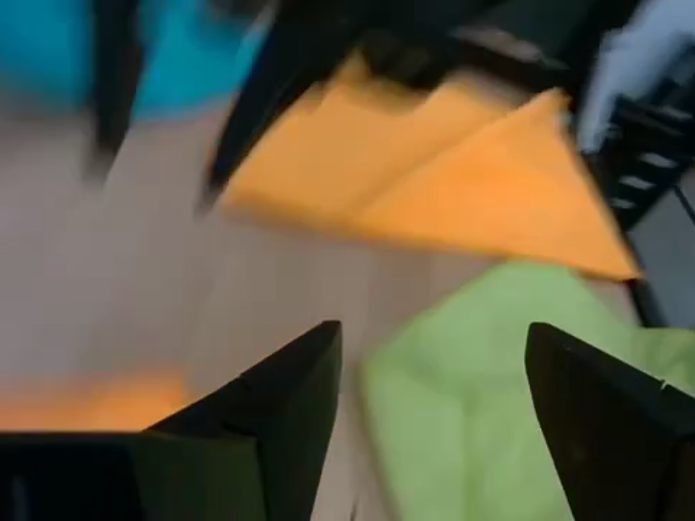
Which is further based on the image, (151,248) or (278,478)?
(151,248)

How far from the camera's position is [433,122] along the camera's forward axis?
0.481 meters

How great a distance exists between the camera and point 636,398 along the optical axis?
0.063 m

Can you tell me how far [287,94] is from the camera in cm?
18.6

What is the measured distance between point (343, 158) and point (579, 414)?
346 mm

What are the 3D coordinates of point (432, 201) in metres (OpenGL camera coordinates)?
(0.073, 0.050, -0.394)

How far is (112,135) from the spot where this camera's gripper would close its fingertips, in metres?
0.156

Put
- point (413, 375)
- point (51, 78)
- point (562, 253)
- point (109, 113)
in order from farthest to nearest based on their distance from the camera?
point (562, 253) → point (51, 78) → point (413, 375) → point (109, 113)

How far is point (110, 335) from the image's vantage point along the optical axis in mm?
251

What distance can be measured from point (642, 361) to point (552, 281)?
0.090m

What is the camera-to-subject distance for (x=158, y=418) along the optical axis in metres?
0.229

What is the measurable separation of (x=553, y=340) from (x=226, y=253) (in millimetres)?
247

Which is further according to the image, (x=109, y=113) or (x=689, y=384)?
(x=689, y=384)

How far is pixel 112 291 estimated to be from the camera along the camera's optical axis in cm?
26.8

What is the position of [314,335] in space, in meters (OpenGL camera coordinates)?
(-0.006, -0.015, -0.096)

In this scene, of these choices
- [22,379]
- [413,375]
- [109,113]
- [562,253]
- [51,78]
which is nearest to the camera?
[109,113]

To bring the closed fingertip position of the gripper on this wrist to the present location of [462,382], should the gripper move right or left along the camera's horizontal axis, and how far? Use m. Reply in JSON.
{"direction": "right", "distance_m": 0.050}

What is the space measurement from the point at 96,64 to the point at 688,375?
41.3 cm

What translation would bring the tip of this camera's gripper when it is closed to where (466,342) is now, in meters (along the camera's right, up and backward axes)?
(0.058, -0.034, -0.197)

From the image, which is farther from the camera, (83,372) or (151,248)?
(151,248)

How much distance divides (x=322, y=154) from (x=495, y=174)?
0.176 m

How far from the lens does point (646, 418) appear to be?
0.058m

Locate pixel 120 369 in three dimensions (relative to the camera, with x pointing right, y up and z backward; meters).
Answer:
(-0.110, -0.054, -0.241)

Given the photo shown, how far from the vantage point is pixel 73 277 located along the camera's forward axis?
268mm

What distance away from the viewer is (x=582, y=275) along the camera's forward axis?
1.272ft

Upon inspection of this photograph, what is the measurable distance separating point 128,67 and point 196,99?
8.89 inches

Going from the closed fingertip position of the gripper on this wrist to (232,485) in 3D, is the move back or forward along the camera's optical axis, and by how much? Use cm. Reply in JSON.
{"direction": "back", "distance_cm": 6.0}
